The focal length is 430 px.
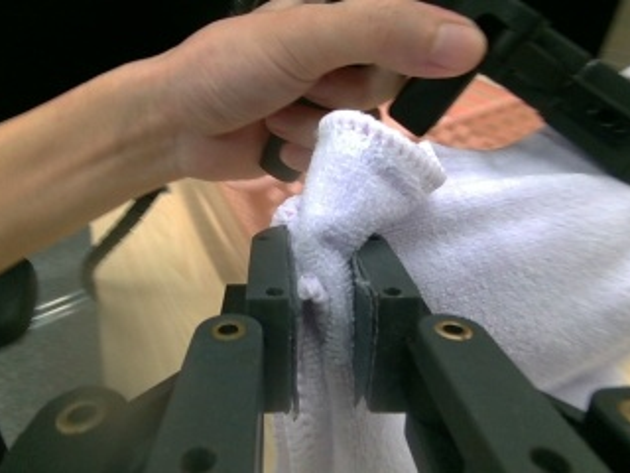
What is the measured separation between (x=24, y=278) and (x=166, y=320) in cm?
10.5

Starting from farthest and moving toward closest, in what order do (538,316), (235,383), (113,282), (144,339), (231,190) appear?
(231,190) > (113,282) > (144,339) > (538,316) > (235,383)

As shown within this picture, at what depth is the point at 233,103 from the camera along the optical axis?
0.562 feet

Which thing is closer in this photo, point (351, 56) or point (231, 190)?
point (351, 56)

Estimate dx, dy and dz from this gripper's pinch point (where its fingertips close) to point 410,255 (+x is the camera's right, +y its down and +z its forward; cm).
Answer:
(2.9, -0.3, 1.3)

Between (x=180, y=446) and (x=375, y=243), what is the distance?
0.211ft

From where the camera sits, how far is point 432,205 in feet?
0.41

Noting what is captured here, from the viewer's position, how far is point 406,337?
3.09 inches

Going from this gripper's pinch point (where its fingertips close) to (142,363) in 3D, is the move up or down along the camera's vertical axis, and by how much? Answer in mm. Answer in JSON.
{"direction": "down", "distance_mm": 76}

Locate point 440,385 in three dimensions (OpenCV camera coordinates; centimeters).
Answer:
(1.8, 2.1, 6.3)

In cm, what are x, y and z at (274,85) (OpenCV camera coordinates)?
(-1.6, -5.8, 16.4)

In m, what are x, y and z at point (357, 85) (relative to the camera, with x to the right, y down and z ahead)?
(0.017, -0.062, 0.178)

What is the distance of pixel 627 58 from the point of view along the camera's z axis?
1446mm

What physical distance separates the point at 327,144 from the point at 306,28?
0.07 m

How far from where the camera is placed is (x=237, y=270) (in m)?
0.33

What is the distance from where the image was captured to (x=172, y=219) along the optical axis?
1.304 ft

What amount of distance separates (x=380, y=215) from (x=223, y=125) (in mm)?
108

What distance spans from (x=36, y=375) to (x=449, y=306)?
1330mm

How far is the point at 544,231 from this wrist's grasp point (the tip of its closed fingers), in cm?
7.0

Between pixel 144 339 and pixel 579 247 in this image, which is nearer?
pixel 579 247

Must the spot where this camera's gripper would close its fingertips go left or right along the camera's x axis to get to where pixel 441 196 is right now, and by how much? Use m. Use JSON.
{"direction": "right", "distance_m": 0.038}

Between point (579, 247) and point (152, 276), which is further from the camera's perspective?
point (152, 276)

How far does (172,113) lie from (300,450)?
14.7cm

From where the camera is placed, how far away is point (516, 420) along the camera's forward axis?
0.05 m

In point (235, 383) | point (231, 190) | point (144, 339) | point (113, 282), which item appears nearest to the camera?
point (235, 383)

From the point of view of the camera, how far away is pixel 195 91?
0.17m

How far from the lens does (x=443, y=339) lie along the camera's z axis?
0.225ft
